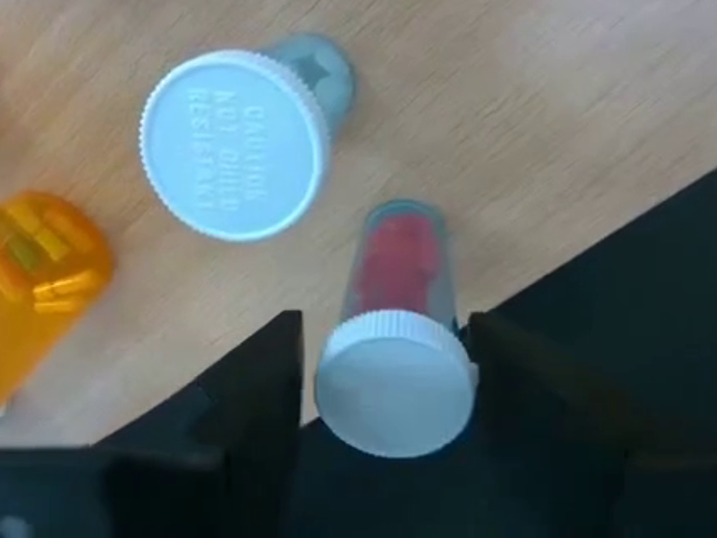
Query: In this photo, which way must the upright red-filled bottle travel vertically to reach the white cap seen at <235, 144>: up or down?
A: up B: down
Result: A
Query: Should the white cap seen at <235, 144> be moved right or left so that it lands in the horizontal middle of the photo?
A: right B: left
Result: A
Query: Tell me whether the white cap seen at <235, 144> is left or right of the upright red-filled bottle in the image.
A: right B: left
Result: B
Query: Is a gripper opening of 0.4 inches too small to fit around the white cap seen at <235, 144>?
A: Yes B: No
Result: A
